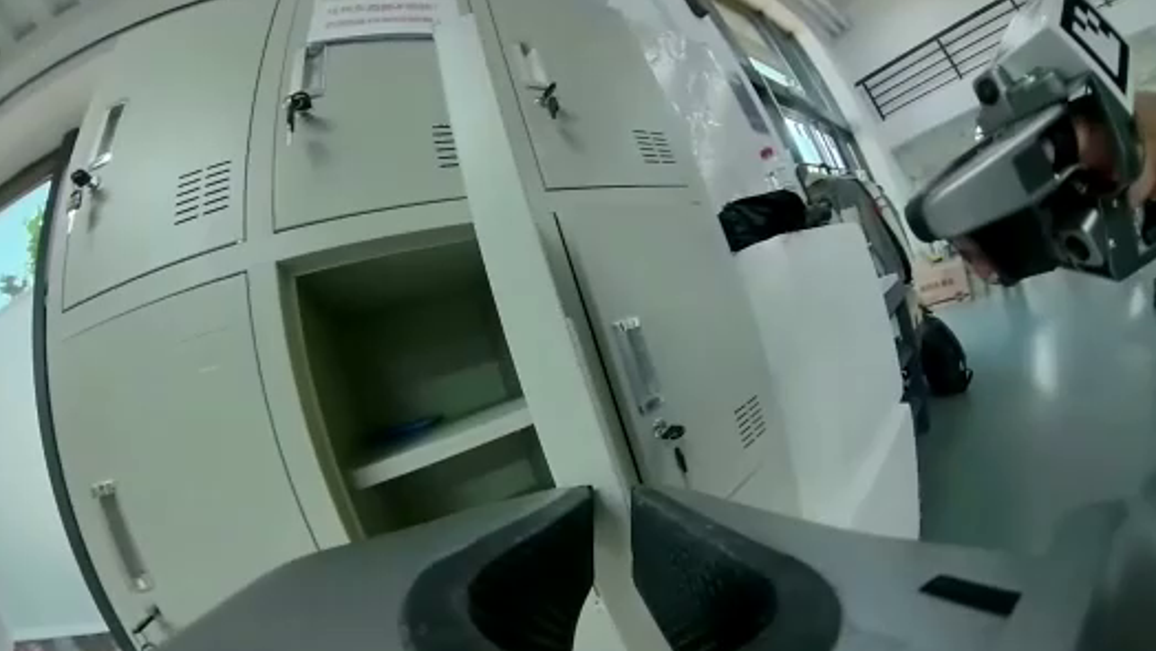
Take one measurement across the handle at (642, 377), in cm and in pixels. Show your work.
Real size ≈ 11.9 cm
Endpoints: (625, 319), (652, 410)
Size in the image = √((652 − 625)² + (410 − 319)²) = 95 px
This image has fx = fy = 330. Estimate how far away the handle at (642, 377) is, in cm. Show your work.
Distance = focal length × real size / size in the image = 330 × 11.9 / 95 = 41.3 cm
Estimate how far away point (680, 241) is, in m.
0.486
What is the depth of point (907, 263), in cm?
159.8
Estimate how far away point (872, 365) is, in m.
0.683
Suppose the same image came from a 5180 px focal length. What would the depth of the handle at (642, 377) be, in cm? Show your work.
Distance = focal length × real size / size in the image = 5180 × 11.9 / 95 = 648.9 cm
